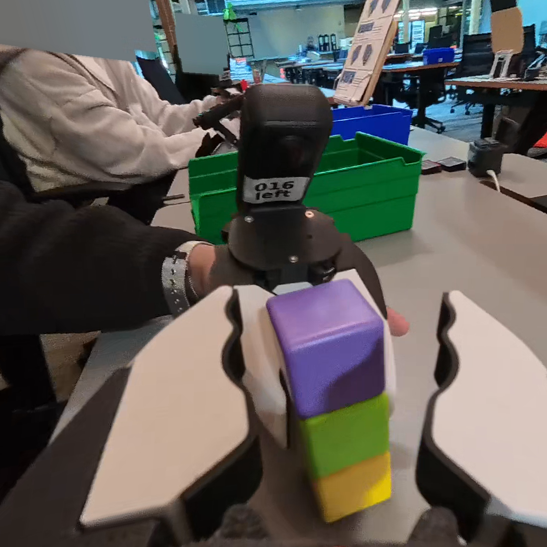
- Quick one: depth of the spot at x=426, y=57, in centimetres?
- About 400.1 cm
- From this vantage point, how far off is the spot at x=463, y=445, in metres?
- About 0.065 m
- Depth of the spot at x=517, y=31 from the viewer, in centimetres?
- About 220.9 cm
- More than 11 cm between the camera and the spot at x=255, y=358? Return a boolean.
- True
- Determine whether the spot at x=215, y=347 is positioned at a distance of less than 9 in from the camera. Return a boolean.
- True
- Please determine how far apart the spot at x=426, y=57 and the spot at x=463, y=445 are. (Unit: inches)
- About 189.7 in
